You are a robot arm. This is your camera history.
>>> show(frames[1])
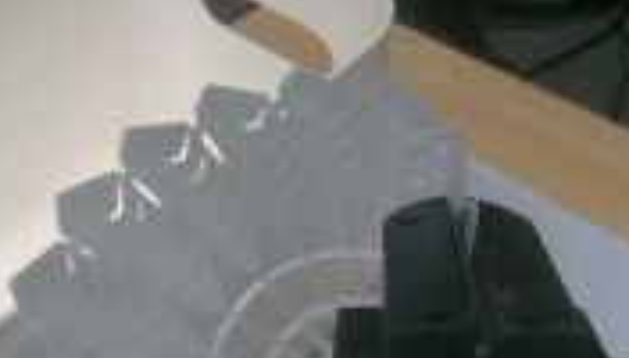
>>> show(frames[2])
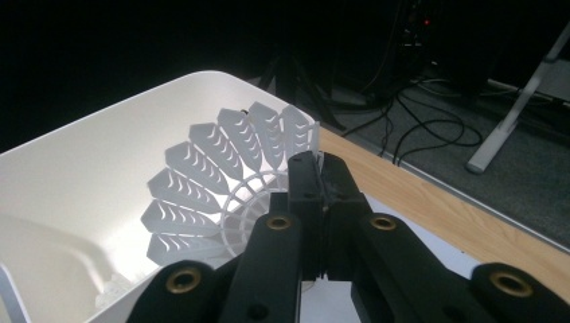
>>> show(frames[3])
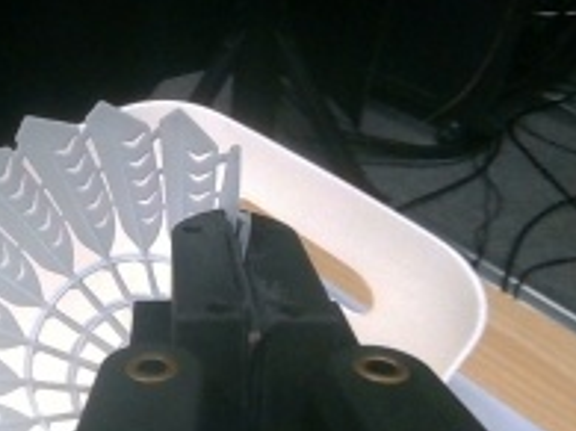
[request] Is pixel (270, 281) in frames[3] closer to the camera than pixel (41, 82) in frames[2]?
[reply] yes
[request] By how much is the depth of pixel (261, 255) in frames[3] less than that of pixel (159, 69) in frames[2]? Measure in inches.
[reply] 42.1 inches
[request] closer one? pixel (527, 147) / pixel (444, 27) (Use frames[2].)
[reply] pixel (527, 147)
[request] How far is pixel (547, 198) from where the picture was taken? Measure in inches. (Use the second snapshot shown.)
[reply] about 46.9 inches
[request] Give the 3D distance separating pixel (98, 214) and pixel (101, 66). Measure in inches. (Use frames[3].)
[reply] about 49.0 inches
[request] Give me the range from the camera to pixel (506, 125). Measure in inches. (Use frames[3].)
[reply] about 70.7 inches
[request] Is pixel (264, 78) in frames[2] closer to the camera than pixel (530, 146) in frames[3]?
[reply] yes
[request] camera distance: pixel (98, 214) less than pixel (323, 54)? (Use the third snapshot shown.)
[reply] yes
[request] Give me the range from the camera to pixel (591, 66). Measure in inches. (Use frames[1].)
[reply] about 59.5 inches
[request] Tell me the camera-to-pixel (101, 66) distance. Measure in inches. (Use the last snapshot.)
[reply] about 51.8 inches
